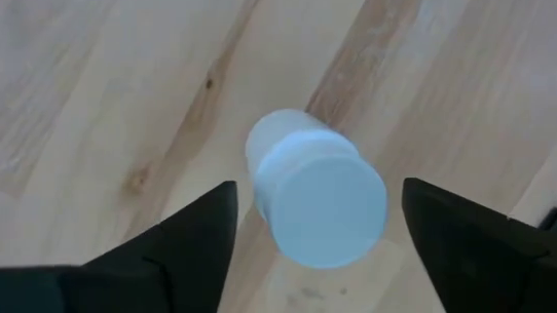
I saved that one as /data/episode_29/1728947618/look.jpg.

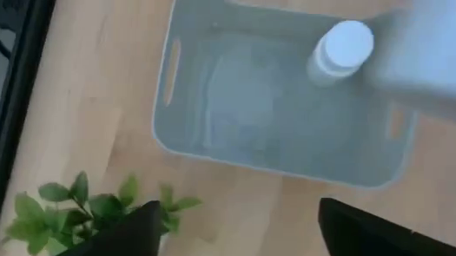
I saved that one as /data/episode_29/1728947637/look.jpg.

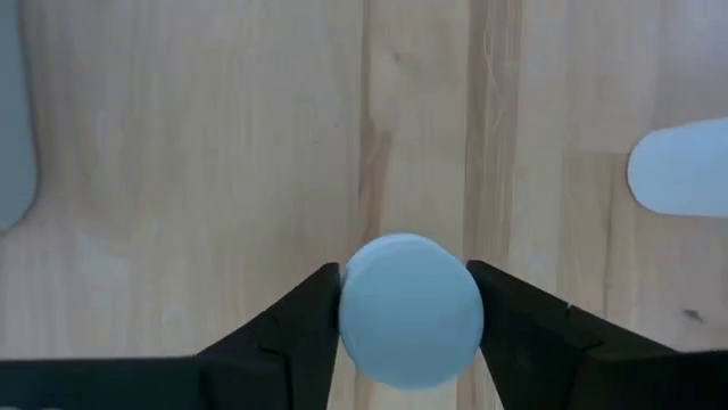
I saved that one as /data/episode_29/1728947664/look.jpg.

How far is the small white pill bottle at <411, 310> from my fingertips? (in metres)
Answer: 0.024 meters
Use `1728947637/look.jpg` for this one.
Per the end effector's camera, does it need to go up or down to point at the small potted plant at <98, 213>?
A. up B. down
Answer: B.
